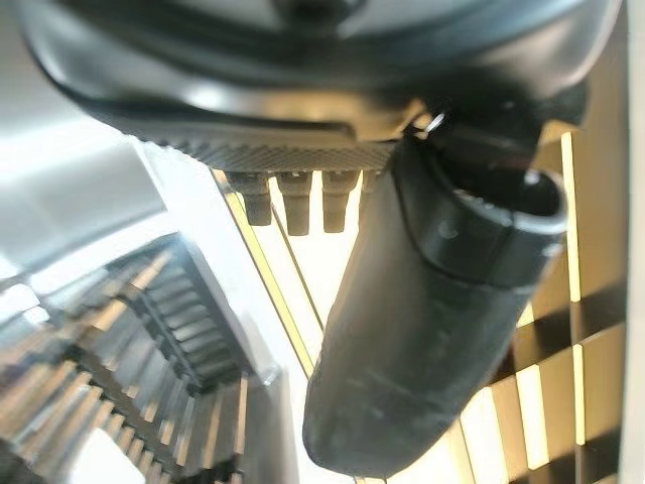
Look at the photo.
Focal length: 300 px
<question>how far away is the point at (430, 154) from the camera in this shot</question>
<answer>It's about 5 centimetres away.</answer>
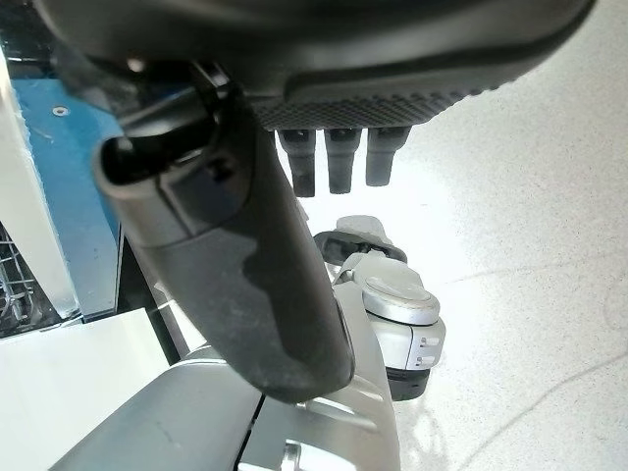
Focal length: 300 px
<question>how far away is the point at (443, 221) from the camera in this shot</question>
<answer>It's about 62 centimetres away.</answer>
